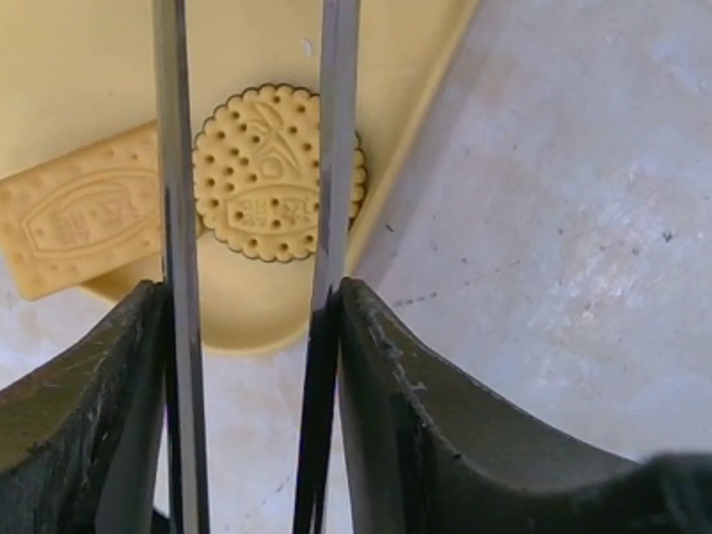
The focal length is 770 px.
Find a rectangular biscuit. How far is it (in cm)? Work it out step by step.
Pixel: (73, 210)
Edges: (1, 246), (158, 185)
Span in pixels = √((158 - 1)² + (246 - 185)²) = 168 px
Real span ≈ 4.7 cm
Depth = focal length × real span / span in pixels = 770 × 4.7 / 168 = 21.5 cm
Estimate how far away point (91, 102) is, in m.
0.230
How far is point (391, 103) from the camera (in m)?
0.213
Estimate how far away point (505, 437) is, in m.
0.077
